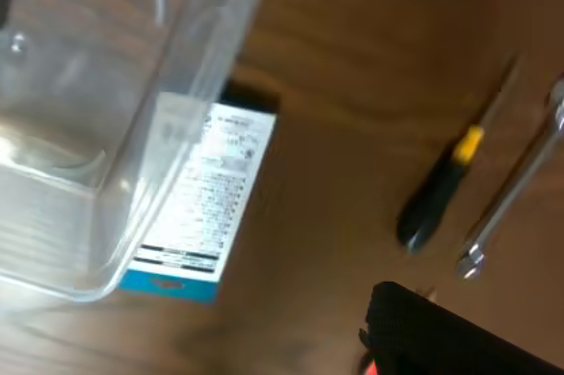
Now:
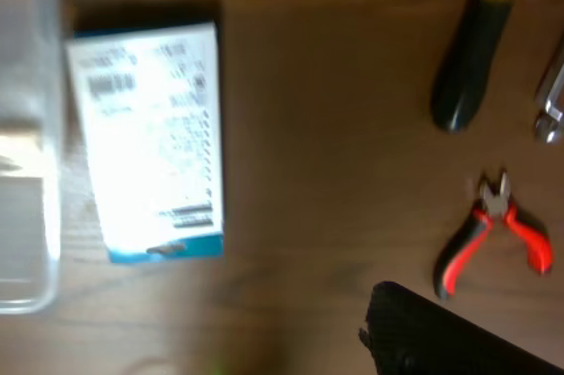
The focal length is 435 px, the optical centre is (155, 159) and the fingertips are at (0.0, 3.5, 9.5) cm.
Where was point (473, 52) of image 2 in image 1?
[438, 194]
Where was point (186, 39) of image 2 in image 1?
[253, 119]
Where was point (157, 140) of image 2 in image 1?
[198, 188]
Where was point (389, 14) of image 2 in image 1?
[387, 148]
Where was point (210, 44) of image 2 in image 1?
[268, 129]
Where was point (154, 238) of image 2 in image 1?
[160, 271]
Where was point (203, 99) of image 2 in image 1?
[247, 168]
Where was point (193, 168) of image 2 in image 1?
[216, 221]
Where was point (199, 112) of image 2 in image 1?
[240, 178]
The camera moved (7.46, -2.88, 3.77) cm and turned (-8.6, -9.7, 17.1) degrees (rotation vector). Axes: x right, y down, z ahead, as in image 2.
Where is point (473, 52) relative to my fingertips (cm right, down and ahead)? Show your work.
Match in image 1: (438, 194)
Lens distortion: small
Without the rotation = (438, 194) rotated by (8.6, 9.7, -17.1) degrees = (549, 19)
Shift in x = 549 - 473 = 76 px
Pixels from centre = 549 - 155 = 394 px
Depth = (focal length * move right - pixels from centre * move ahead) / shift = (435 * 7.46 - 394 * 3.77) / 76 = (3245.1 - 1485.38) / 76 = 1759.72 / 76 = 23.2 cm
Right of the camera ≈ 17.2 cm
Down from the camera ≈ -5.8 cm
Offset = (right, down, depth) - fingertips = (17.2, -5.8, 23.2) - (0.0, 3.5, 9.5) = (17.2, -9.3, 13.7) cm
Is that point where the fingertips would close? no
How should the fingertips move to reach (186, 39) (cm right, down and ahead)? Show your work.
Match in image 1: (253, 119)
Lens distortion: small
Without the rotation = (253, 119) rotated by (8.6, 9.7, -17.1) degrees = (310, 7)
Shift in x = 310 - 186 = 124 px
Pixels from centre = 310 - 155 = 155 px
Depth = (focal length * move right - pixels from centre * move ahead) / shift = (435 * 7.46 - 155 * 3.77) / 124 = (3245.1 - 584.35) / 124 = 2660.75 / 124 = 21.5 cm
Right of the camera = (x - centre x) * depth / focal length = (186 - 155) * 21.5 / 435 = 1.5 cm
Down from the camera = (y - centre y) * depth / focal length = (39 - 159) * 21.5 / 435 = -5.9 cm
Offset = (right, down, depth) - fingertips = (1.5, -5.9, 21.5) - (0.0, 3.5, 9.5) = (1.5, -9.4, 12.0) cm
Is that point where the fingertips would close? no
